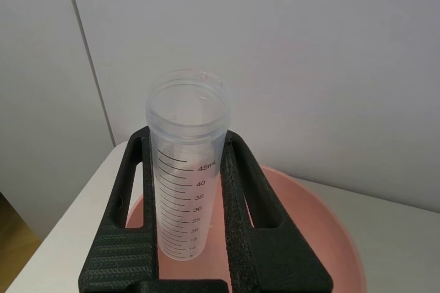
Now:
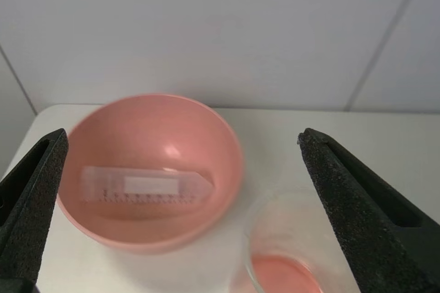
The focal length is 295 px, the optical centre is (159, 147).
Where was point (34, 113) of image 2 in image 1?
[113, 143]
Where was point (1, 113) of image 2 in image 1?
[81, 135]
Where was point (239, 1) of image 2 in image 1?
[384, 69]
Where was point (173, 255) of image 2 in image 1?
out of view
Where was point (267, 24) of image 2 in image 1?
[417, 102]
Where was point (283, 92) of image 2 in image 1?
[414, 183]
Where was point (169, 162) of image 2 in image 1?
hidden
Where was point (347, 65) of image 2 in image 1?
out of view
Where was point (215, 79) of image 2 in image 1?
[323, 150]
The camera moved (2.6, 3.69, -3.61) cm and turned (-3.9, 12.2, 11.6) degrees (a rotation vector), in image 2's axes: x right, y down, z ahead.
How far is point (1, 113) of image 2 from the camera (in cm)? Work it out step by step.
Same point in image 1: (81, 135)
Lens distortion: small
With the camera's turn undone = (81, 135) rotated by (3.9, -12.2, -11.6) degrees = (6, 137)
Shift in y = 137 − 113 = 24 px
Pixels from centre = 137 − 147 = -10 px
Depth = (focal length × move down − pixels from centre × move ahead) ÷ shift = (295 × 3.69 − (-10) × (-3.61)) ÷ 24 = (1088.55 − 36.1) ÷ 24 = 1052.45 ÷ 24 = 43.9 cm
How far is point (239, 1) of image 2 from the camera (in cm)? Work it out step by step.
Same point in image 1: (384, 69)
Lens distortion: small
With the camera's turn undone = (384, 69) rotated by (3.9, -12.2, -11.6) degrees = (282, 24)
Shift in x = 282 − 239 = 43 px
Pixels from centre = 282 − 159 = 123 px
Depth = (focal length × move right − pixels from centre × move ahead) ÷ shift = (295 × 2.6 − 123 × (-3.61)) ÷ 43 = (767 − (-444.03)) ÷ 43 = 1211.03 ÷ 43 = 28.2 cm
